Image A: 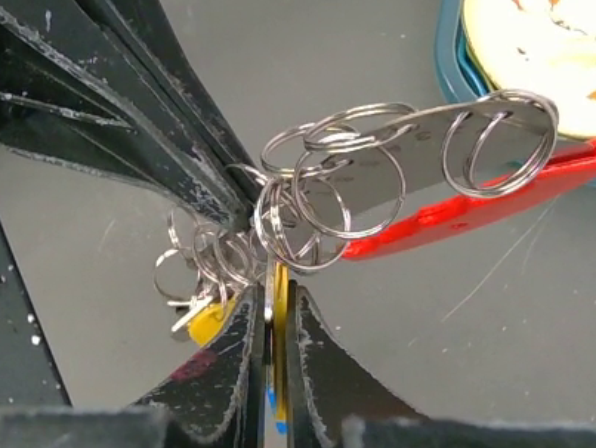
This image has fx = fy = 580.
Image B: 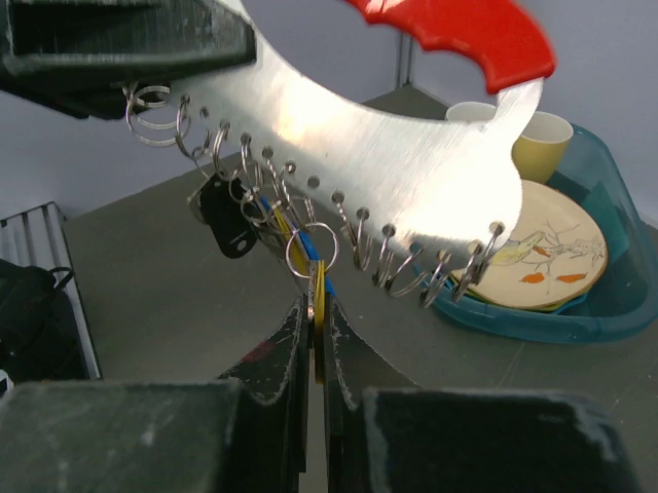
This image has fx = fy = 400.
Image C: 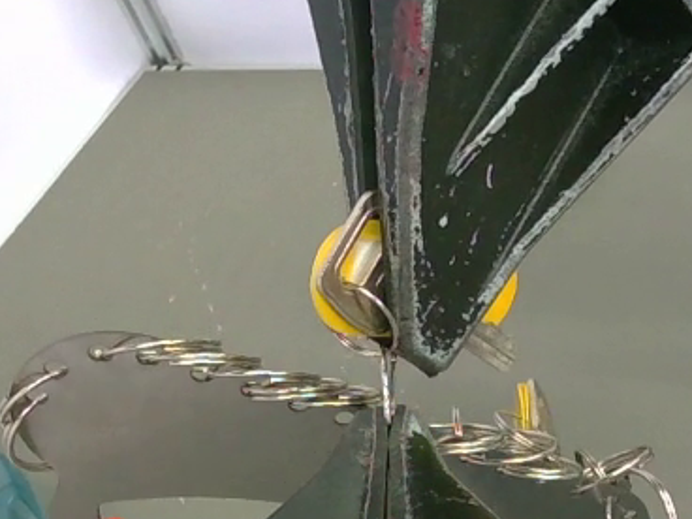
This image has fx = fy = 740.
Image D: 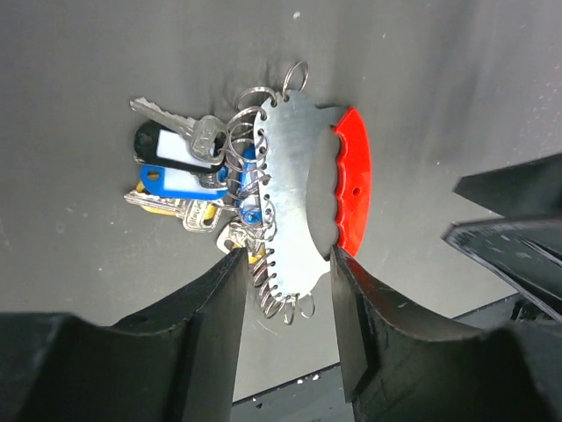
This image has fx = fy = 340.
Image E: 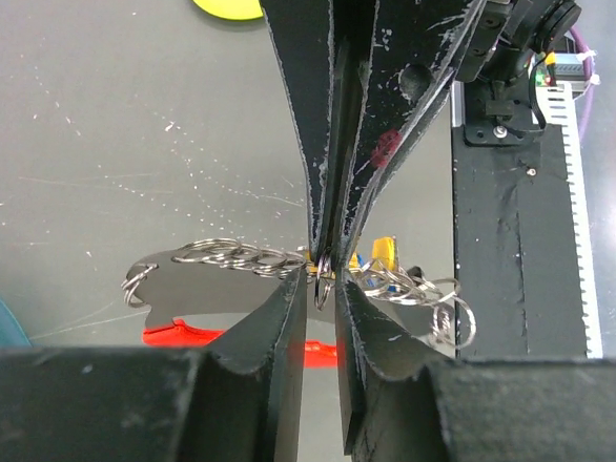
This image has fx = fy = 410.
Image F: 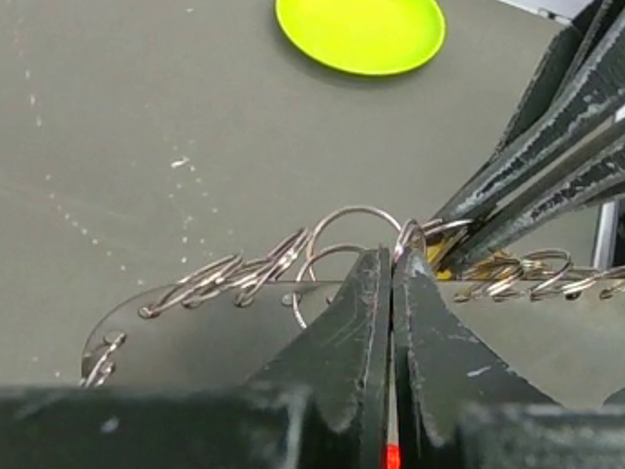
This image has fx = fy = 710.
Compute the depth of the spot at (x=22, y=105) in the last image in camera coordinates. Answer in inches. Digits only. 21.3
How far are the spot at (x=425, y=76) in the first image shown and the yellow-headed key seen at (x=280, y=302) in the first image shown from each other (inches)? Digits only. 16.5
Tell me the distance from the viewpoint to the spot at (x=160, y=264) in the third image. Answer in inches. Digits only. 25.7
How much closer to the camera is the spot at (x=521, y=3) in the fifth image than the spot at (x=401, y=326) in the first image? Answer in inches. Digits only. 4.3
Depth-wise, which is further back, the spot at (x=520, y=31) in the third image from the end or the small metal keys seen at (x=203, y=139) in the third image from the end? spot at (x=520, y=31) in the third image from the end
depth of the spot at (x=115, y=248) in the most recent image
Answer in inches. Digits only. 19.0
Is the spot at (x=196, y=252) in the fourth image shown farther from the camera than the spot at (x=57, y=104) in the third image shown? No.
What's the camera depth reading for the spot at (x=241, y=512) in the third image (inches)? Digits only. 18.2
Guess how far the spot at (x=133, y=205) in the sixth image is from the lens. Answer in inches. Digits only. 19.8
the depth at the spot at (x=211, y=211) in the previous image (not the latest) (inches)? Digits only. 17.0
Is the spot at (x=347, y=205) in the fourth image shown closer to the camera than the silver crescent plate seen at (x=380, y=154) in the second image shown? No.
